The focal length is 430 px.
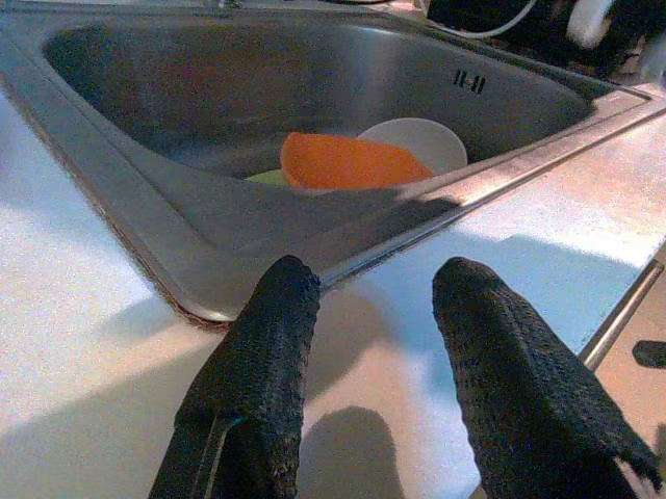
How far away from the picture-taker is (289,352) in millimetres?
70

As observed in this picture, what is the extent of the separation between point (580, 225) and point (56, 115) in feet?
0.895

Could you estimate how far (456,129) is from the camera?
569mm

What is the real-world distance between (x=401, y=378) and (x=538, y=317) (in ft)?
0.178

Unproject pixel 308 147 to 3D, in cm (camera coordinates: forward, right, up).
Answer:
(46.1, -3.0, 11.7)

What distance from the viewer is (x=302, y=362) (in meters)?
0.075

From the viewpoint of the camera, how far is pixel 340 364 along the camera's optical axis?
0.118 metres

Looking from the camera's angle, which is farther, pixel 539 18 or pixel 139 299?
pixel 539 18

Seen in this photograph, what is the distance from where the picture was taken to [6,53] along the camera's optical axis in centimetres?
27.2

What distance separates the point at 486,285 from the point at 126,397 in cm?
8.8

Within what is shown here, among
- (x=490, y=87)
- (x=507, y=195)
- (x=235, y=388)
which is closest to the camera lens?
(x=235, y=388)

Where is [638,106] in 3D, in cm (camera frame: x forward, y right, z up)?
(41.2, 30.2, 14.7)

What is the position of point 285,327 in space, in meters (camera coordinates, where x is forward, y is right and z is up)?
(0.074, -0.009, -0.013)

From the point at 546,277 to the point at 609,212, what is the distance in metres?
0.096

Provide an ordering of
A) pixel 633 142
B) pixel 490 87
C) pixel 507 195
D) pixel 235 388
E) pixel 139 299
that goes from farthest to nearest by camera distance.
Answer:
pixel 490 87 → pixel 633 142 → pixel 507 195 → pixel 139 299 → pixel 235 388

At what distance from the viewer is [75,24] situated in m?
0.359

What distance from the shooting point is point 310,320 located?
3.42 inches

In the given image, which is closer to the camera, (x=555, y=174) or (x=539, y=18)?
(x=555, y=174)

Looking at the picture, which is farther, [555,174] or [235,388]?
[555,174]

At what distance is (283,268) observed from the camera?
0.309ft

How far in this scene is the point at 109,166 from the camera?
0.184 meters

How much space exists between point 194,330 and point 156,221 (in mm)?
55
